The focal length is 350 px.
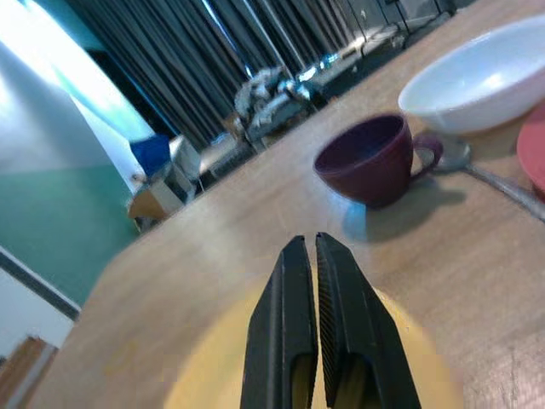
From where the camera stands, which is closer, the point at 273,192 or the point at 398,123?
the point at 398,123

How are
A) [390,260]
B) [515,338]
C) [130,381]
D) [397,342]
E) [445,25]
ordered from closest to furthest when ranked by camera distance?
[397,342] < [515,338] < [390,260] < [130,381] < [445,25]

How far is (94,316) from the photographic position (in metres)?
0.56

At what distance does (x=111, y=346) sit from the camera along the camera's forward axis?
44.1 centimetres

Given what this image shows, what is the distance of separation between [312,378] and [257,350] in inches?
0.47

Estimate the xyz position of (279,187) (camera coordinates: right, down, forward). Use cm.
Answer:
(1.0, -2.0, 51.3)

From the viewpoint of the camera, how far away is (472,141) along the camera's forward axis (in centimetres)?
32.0

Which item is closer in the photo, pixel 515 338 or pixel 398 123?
pixel 515 338

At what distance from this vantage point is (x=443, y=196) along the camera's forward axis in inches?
11.55

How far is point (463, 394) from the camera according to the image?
0.570 feet

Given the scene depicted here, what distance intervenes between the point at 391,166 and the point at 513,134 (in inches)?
4.51

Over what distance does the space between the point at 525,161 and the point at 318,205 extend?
204mm

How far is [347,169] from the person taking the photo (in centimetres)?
29.1

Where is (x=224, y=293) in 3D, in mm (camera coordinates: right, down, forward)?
(-53, 101, 373)

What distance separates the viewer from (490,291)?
205 millimetres

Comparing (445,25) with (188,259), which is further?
(445,25)

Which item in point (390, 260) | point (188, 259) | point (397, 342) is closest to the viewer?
point (397, 342)

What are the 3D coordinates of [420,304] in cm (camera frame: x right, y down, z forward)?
(9.6, 6.8, 22.5)

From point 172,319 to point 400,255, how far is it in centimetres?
27.2

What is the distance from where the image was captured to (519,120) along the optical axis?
0.30 m

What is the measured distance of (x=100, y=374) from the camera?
406mm

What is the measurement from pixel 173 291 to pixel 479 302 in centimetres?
36.2

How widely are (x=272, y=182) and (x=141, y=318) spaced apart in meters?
0.27
